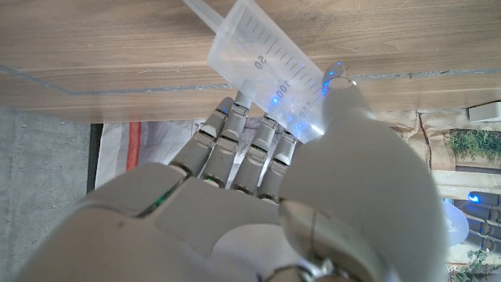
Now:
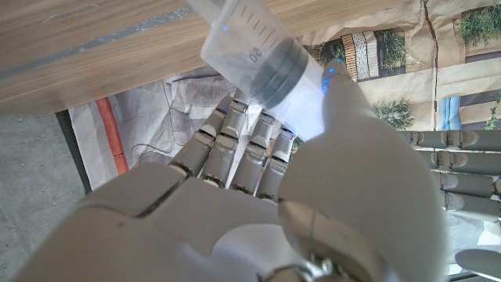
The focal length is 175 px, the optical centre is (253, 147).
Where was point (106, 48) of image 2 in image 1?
[166, 93]
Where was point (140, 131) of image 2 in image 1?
[158, 158]
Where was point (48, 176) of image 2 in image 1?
[61, 178]
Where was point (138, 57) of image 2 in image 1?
[185, 102]
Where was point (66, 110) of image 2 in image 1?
[101, 124]
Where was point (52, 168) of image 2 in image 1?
[67, 171]
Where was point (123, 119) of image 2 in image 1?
[147, 143]
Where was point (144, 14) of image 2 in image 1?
[206, 81]
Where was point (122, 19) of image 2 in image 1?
[189, 80]
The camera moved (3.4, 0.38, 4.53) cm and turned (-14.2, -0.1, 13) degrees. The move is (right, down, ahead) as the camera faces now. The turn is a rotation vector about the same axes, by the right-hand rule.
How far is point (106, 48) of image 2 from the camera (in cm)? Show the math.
Same point in image 1: (166, 93)
Lens distortion: small, but non-square pixels can throw off triangulation
Depth by eye ≈ 29.5 cm
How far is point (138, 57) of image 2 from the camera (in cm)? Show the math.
Same point in image 1: (185, 102)
Lens distortion: small, but non-square pixels can throw off triangulation
Depth by eye ≈ 35.2 cm
